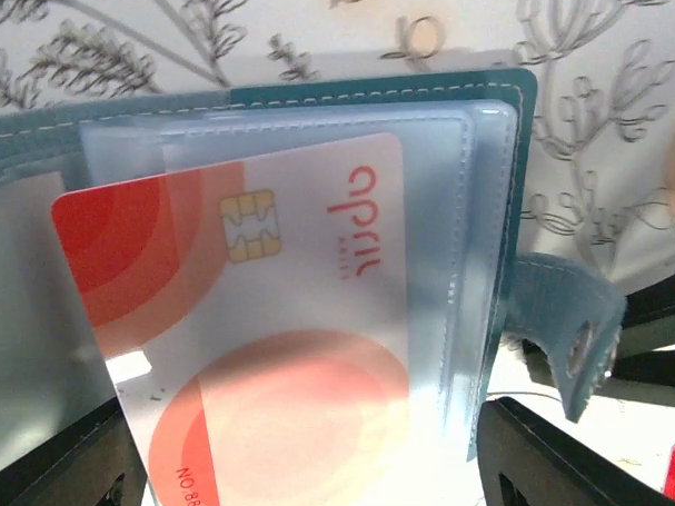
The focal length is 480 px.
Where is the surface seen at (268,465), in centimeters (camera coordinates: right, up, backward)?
(-1.4, -4.3, -9.7)

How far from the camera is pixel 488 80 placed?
0.309 ft

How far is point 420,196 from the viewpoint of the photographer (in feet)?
0.28

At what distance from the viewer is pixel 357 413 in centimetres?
9.9

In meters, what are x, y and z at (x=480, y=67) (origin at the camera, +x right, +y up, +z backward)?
(0.027, 0.035, -0.093)

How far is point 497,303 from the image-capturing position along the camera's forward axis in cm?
10.8

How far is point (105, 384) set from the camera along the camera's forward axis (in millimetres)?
95

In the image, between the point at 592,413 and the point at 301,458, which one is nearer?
the point at 301,458

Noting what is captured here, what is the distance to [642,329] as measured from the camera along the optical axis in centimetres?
10.6

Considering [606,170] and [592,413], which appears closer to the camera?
[606,170]

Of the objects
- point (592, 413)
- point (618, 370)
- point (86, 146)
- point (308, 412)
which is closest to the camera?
point (86, 146)

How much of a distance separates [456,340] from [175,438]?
0.191ft

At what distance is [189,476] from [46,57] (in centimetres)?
7.8

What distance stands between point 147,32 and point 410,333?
7.0 centimetres

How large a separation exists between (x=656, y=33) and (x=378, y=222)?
7.3 centimetres

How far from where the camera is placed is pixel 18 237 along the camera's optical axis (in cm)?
7.9

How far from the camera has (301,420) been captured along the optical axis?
0.10 metres

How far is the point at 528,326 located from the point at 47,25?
0.11 metres

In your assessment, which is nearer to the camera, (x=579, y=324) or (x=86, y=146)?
(x=86, y=146)

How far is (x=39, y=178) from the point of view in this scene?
76 millimetres

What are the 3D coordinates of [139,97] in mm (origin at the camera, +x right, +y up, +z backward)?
(-32, 25, -76)

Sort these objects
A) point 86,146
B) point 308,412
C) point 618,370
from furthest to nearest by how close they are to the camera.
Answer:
point 618,370 > point 308,412 > point 86,146

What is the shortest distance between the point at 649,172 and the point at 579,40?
0.04m
